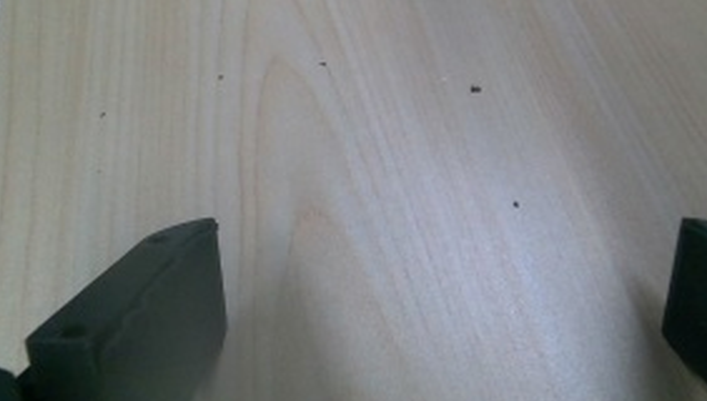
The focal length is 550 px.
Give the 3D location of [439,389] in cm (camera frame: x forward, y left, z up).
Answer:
(9.4, -1.5, -3.3)

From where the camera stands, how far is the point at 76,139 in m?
0.129

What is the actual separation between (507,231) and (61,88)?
110 mm

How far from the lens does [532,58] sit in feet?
0.431

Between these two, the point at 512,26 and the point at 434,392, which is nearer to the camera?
the point at 434,392

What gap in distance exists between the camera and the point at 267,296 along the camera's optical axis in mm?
106

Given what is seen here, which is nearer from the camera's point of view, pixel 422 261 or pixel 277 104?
pixel 422 261

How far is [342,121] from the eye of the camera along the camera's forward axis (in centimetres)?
12.6

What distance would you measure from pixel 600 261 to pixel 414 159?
4.4 centimetres

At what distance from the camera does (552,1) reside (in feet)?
0.463

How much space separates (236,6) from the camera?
0.148 m

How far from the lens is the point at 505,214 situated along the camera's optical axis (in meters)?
0.111

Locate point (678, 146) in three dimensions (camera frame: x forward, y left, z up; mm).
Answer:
(115, -72, 12)

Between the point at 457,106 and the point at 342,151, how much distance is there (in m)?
0.029

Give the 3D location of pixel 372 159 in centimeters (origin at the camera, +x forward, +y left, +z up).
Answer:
(12.0, -0.4, 0.9)

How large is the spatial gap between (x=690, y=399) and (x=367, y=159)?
0.077 m

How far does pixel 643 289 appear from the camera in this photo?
0.328 feet

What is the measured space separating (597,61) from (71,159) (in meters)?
0.125

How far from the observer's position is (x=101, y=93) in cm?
13.5

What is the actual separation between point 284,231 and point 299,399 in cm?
3.3

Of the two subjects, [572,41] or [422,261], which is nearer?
[422,261]
